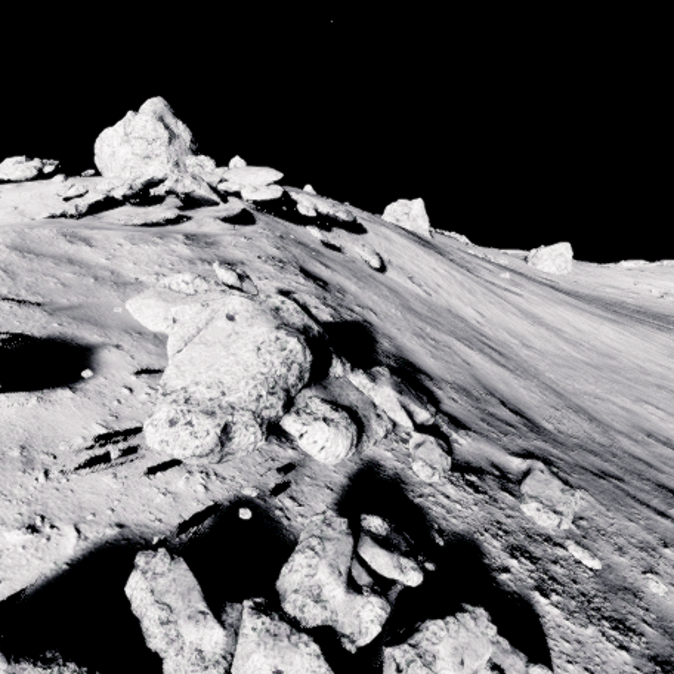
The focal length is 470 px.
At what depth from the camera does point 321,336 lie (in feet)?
13.3

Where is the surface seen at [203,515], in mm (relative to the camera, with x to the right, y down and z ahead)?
(-862, 1147, 2919)

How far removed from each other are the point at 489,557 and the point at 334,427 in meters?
1.61

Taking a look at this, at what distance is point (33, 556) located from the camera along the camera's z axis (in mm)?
2316

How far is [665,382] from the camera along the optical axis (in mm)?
13765

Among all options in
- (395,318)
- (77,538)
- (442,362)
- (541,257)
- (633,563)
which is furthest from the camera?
(541,257)

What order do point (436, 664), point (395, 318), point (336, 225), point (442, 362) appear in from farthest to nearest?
1. point (336, 225)
2. point (395, 318)
3. point (442, 362)
4. point (436, 664)

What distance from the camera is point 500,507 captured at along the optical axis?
421 centimetres

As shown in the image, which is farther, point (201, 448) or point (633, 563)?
point (633, 563)

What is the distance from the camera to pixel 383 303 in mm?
8497

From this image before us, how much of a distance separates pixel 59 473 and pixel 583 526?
14.4 feet

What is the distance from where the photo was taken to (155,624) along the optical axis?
1905 millimetres

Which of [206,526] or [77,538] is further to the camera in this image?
[206,526]

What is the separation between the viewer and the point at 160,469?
3138 mm

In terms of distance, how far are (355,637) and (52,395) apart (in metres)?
2.72

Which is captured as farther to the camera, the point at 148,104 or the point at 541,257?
the point at 541,257

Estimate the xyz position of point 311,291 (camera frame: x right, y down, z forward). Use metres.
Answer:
(-0.41, -0.67, 7.26)

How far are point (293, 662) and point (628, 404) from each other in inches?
420

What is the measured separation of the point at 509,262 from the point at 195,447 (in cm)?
3917

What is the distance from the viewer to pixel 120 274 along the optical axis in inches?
255

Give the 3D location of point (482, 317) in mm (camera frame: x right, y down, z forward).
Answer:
(3766, -482, 12641)

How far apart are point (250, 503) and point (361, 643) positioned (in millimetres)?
1218

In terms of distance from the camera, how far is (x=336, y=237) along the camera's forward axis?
13.5 meters
